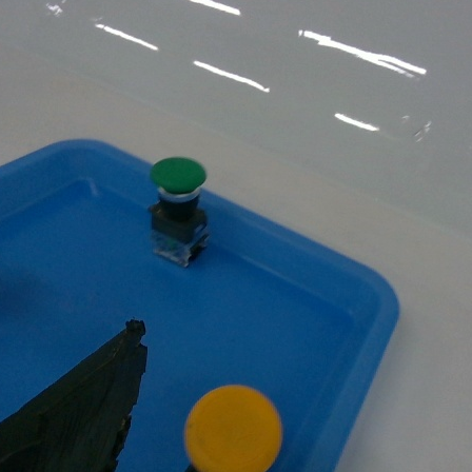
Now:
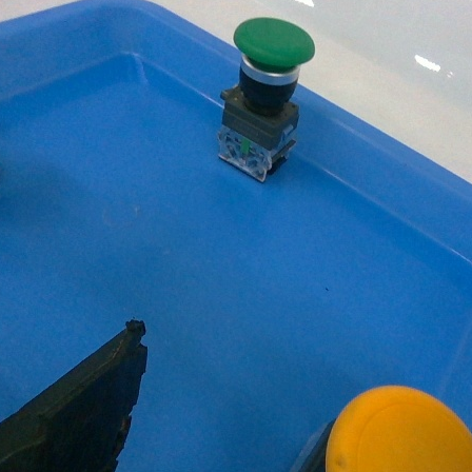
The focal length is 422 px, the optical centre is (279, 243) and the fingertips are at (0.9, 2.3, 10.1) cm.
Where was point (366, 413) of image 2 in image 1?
[210, 399]
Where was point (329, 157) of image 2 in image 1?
[236, 242]
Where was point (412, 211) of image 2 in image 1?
[301, 276]
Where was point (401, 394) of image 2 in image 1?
[234, 388]
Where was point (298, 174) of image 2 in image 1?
[215, 257]
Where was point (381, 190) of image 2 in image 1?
[277, 263]
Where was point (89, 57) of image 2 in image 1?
[54, 185]
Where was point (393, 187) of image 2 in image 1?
[284, 260]
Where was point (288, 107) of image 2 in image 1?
[197, 213]
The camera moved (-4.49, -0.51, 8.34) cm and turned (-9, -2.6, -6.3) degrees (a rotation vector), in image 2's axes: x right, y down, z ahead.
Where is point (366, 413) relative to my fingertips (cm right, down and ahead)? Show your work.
Same point in image 1: (210, 399)
Lens distortion: small
Corrected for the turn = (210, 399) rotated by (9, 2.6, 6.3) degrees = (220, 320)
Shift in x = 220 − 366 = -146 px
Pixels from centre = 220 − 279 = -59 px
Depth = (focal length × move right − pixels from centre × move ahead) ÷ shift = (422 × (-4.49) − (-59) × 8.34) ÷ (-146) = (-1894.78 − (-492.06)) ÷ (-146) = -1402.72 ÷ (-146) = 9.6 cm
Right of the camera = (x − centre x) × depth ÷ focal length = (366 − 279) × 9.6 ÷ 422 = 2.0 cm
Down from the camera = (y − centre y) × depth ÷ focal length = (413 − 243) × 9.6 ÷ 422 = 3.9 cm
Offset = (right, down, depth) − fingertips = (2.0, 3.9, 9.6) − (0.9, 2.3, 10.1) = (1.1, 1.6, -0.5) cm
Would closing now pinch that exact spot? maybe
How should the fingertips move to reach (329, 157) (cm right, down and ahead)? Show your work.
Same point in image 1: (236, 242)
Lens distortion: small
Corrected for the turn = (236, 242) rotated by (9, 2.6, 6.3) degrees = (259, 172)
Shift in x = 259 − 329 = -70 px
Pixels from centre = 259 − 279 = -20 px
Depth = (focal length × move right − pixels from centre × move ahead) ÷ shift = (422 × (-4.49) − (-20) × 8.34) ÷ (-70) = (-1894.78 − (-166.8)) ÷ (-70) = -1727.98 ÷ (-70) = 24.7 cm
Right of the camera = (x − centre x) × depth ÷ focal length = (329 − 279) × 24.7 ÷ 422 = 2.9 cm
Down from the camera = (y − centre y) × depth ÷ focal length = (157 − 243) × 24.7 ÷ 422 = -5.0 cm
Offset = (right, down, depth) − fingertips = (2.9, -5.0, 24.7) − (0.9, 2.3, 10.1) = (2.0, -7.3, 14.6) cm
Would closing now pinch that exact spot? no
